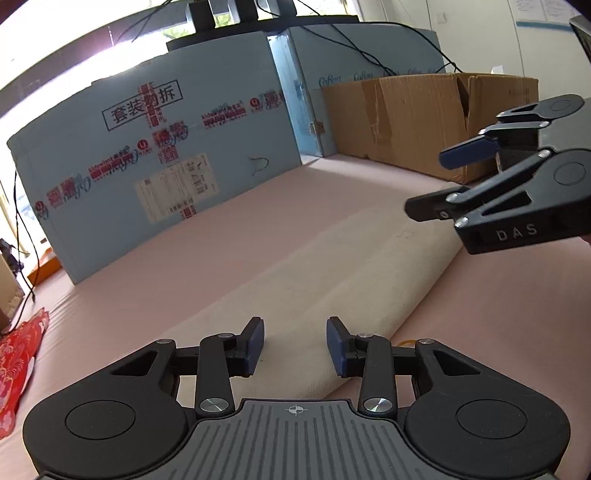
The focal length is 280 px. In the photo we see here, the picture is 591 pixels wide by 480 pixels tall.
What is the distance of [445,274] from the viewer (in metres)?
0.188

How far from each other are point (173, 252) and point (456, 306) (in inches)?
12.88

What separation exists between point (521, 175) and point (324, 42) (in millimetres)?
497

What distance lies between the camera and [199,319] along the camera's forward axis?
21.1 centimetres

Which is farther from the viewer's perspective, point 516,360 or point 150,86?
point 150,86

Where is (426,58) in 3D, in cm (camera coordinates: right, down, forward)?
(33.7, -47.6, 55.3)

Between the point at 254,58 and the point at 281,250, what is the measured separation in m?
0.354

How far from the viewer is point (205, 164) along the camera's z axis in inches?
16.88

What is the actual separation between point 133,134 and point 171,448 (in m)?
0.434

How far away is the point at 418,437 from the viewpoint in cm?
4.4

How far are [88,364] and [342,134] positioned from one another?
0.529 m

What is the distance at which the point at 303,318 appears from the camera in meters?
0.166

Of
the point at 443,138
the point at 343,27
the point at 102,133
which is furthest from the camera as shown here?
the point at 343,27

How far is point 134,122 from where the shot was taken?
347 millimetres

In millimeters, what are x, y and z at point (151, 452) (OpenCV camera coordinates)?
(-29, 42, 38)

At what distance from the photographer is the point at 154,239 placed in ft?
1.322

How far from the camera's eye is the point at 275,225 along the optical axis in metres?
0.330

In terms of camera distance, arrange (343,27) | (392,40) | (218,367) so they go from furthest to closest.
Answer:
1. (392,40)
2. (343,27)
3. (218,367)

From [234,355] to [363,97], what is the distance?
41.6 centimetres

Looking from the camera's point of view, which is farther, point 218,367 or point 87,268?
point 87,268

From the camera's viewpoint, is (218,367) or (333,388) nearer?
(218,367)

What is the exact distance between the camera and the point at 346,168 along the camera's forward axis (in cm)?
45.0

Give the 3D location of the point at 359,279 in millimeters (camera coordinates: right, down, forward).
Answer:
(46, 28, 194)
